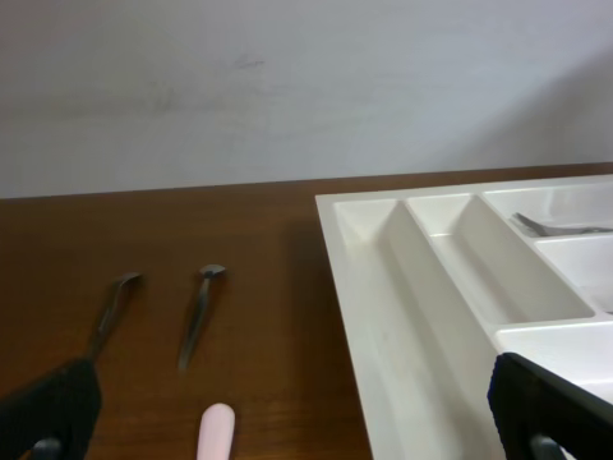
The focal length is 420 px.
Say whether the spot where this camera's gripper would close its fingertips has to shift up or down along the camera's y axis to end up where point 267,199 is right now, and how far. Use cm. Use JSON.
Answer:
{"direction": "up", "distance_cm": 7.6}

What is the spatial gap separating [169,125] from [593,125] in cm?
61.6

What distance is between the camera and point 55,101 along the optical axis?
551 millimetres

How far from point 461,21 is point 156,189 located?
48.3 centimetres

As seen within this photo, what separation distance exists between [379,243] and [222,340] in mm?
206

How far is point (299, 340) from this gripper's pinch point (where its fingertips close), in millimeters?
261

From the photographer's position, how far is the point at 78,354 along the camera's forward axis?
13.45 inches

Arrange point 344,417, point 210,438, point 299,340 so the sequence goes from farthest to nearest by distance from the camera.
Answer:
point 299,340
point 344,417
point 210,438

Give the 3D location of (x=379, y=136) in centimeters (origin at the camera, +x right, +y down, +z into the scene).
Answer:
(10.6, -13.6, 60.3)

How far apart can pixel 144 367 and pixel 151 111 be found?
37.3 centimetres

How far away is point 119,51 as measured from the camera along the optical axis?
1.730ft

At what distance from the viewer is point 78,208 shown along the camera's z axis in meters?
0.58

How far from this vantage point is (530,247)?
36.4 cm

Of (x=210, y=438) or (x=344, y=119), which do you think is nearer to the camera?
(x=210, y=438)

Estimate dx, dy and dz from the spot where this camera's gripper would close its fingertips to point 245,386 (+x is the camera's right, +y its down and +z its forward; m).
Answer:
(-0.043, 0.083, 0.213)

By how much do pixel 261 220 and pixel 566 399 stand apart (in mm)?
473

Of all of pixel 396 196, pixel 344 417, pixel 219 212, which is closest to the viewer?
pixel 344 417

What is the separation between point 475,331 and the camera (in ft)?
0.97

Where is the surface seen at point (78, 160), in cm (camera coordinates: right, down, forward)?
(-33.1, -10.1, 59.2)

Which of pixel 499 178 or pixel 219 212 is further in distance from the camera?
pixel 499 178

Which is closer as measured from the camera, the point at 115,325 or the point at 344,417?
the point at 344,417

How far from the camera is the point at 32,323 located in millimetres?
375

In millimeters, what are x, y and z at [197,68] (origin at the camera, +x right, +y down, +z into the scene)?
(-144, -213, 543)

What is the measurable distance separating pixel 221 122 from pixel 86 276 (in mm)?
273

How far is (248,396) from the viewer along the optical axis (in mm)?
300

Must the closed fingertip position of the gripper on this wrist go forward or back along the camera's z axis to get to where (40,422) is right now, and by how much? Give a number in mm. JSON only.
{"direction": "back", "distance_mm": 22}

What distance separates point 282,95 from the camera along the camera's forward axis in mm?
567
